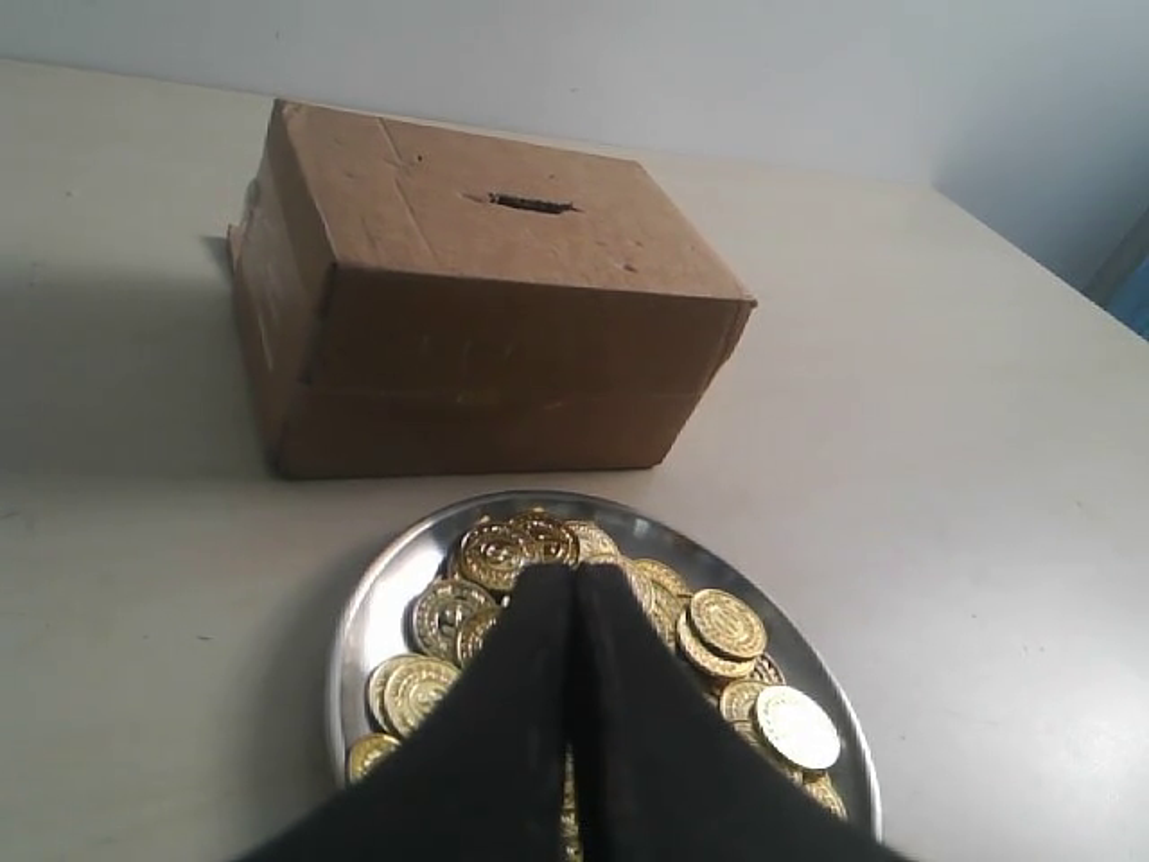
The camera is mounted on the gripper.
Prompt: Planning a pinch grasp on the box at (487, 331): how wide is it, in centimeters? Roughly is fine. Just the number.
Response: 23

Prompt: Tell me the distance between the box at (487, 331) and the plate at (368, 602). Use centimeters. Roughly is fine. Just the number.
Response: 11

